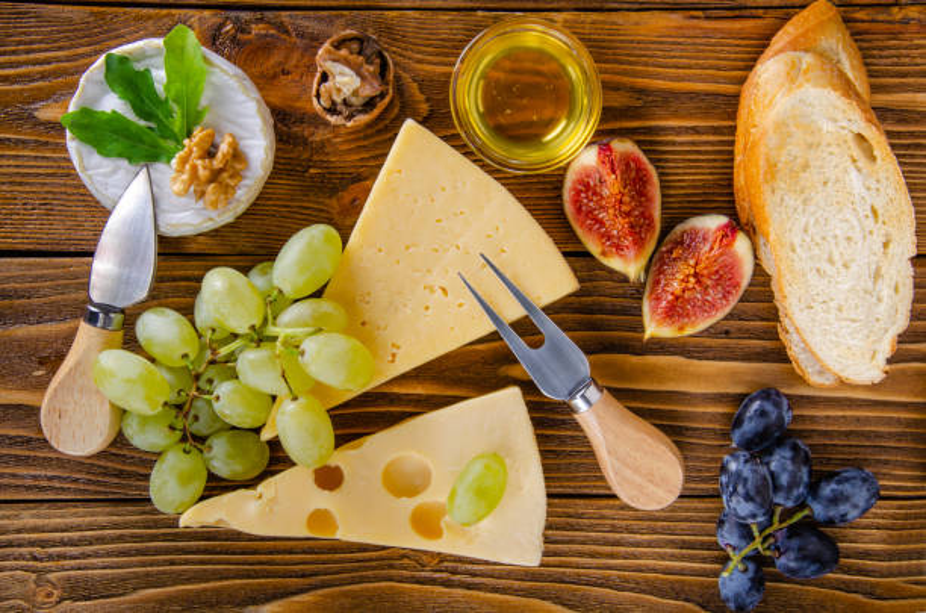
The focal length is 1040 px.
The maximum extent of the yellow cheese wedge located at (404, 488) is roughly 16.3 centimeters.
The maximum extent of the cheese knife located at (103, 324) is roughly 12.9 centimeters.
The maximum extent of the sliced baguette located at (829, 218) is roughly 15.1 centimeters.
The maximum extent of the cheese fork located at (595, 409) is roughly 13.9 centimeters.
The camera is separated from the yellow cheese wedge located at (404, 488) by 47.0 centimeters.
